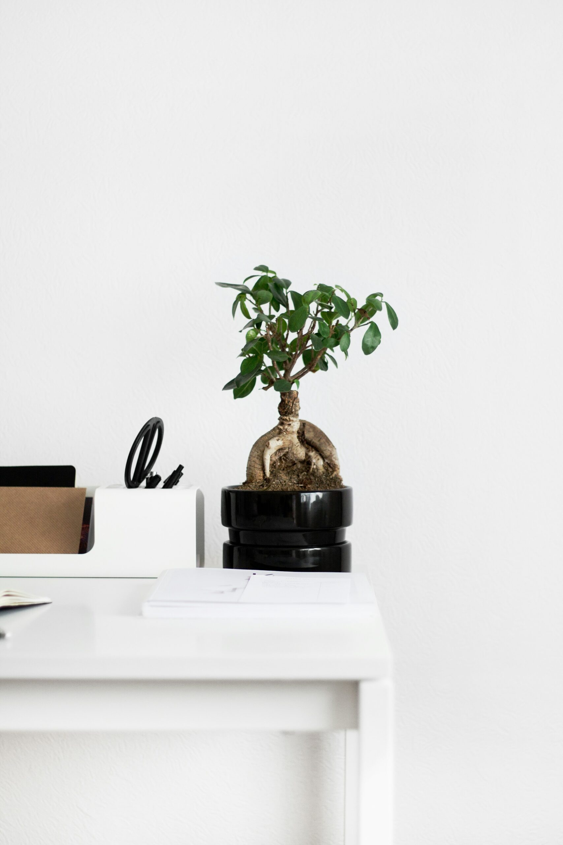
Q: camera to the black ceramic pot @ [287, 529] distance pls
Answer in inches. Number only.
A: 43.7
Q: Which one's nearer, the exposed bonsai root @ [290, 444] or the stack of white paper @ [259, 594]?
A: stack of white paper
Q: So is pixel [277, 515] further from the camera than 20 inches, would you say? Reply YES or NO.
A: YES
